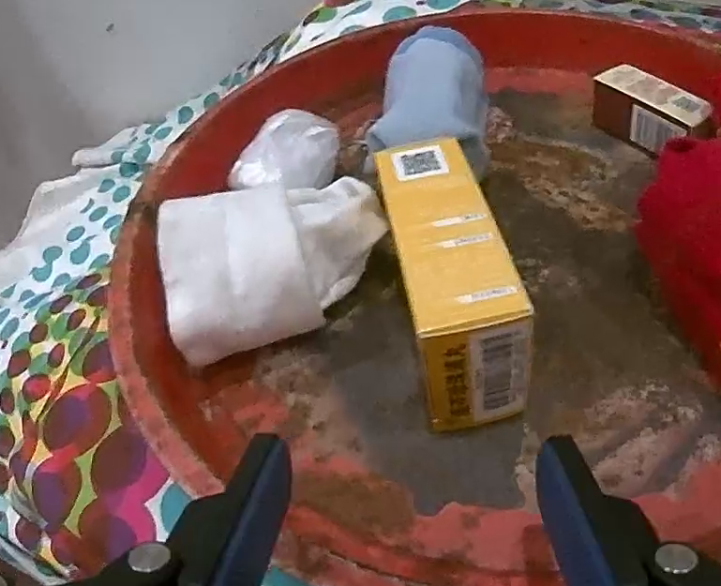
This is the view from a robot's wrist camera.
Can you tell if the surface at <361, 19> is closer to the camera than the surface at <400, 120>?
A: No
B: Yes

A

Which is further into the scene, the surface at <175, 408> or the surface at <633, 219>?
A: the surface at <175, 408>
B: the surface at <633, 219>

B

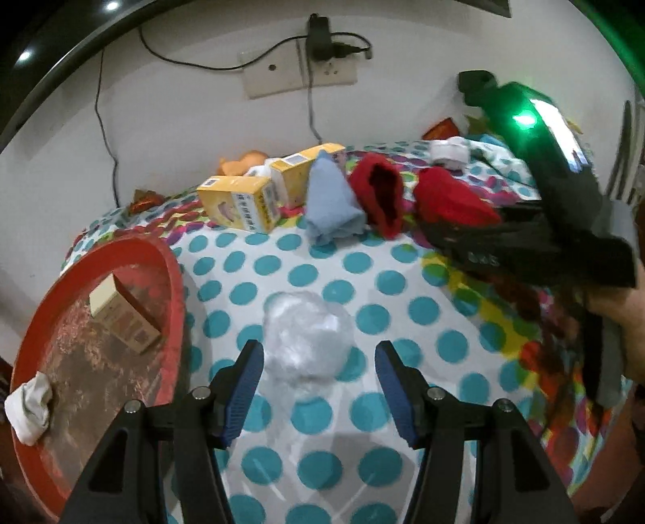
Can you tell if the surface at <399, 413> is closer to the camera than the surface at <241, 340>?
A: Yes
B: No

A

Which is further into the scene, the surface at <478, 176> or the surface at <277, 425>?
A: the surface at <478, 176>
B: the surface at <277, 425>

A

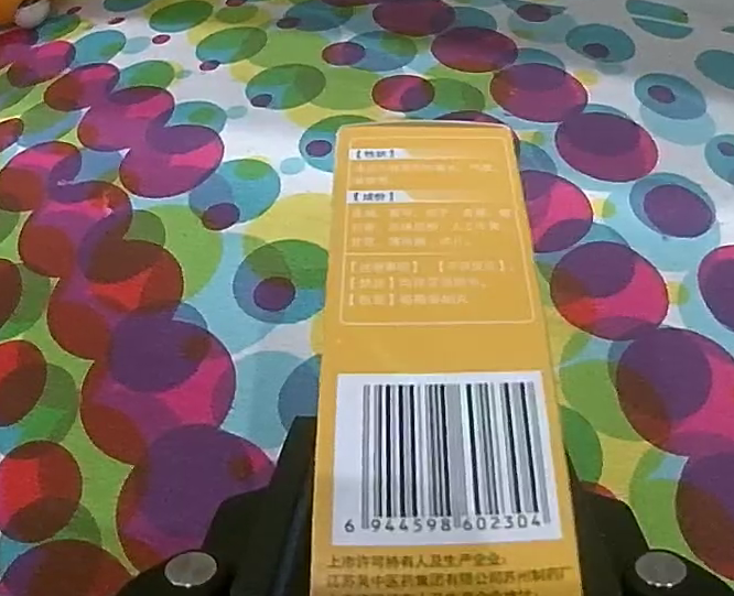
Can you tell if the surface at <88, 407> is closer to the camera than the surface at <465, 418>?
A: Yes
B: No

B

Which is further into the scene, the surface at <179, 582> or the surface at <585, 190>?
A: the surface at <585, 190>
B: the surface at <179, 582>

A

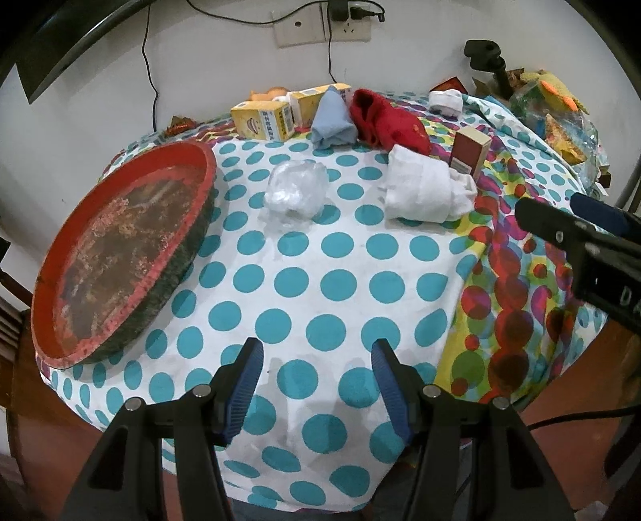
Can you tell if the surface at <273, 174> is closer to the camera than the surface at <416, 401>?
A: No
B: Yes

A

Which is further into the scene, the surface at <309, 421> or the surface at <340, 214>?
A: the surface at <309, 421>
B: the surface at <340, 214>

B

